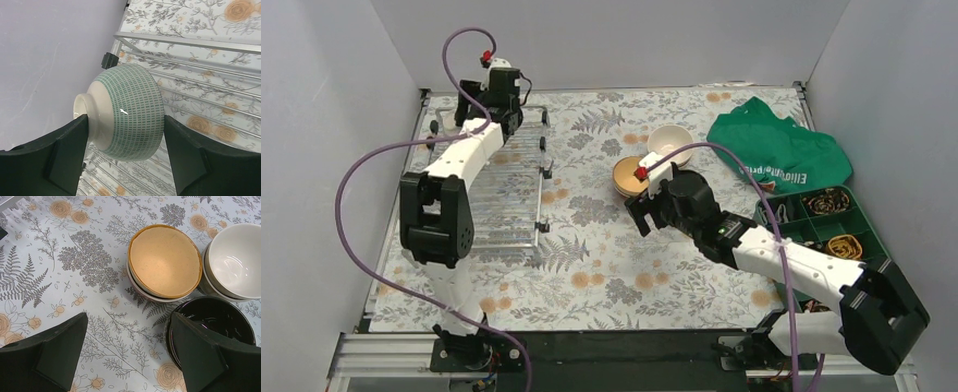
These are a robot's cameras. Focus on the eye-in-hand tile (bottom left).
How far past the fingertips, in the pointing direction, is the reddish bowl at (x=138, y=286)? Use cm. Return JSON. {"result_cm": 7.4}
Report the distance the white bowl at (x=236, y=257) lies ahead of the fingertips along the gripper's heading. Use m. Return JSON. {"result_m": 0.146}
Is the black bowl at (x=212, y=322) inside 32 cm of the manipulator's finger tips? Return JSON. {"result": true}
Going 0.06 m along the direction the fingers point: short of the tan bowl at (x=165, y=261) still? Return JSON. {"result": true}
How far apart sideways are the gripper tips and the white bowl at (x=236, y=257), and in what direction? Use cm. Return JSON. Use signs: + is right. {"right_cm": 18.4}
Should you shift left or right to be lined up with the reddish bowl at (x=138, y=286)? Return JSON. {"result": "right"}
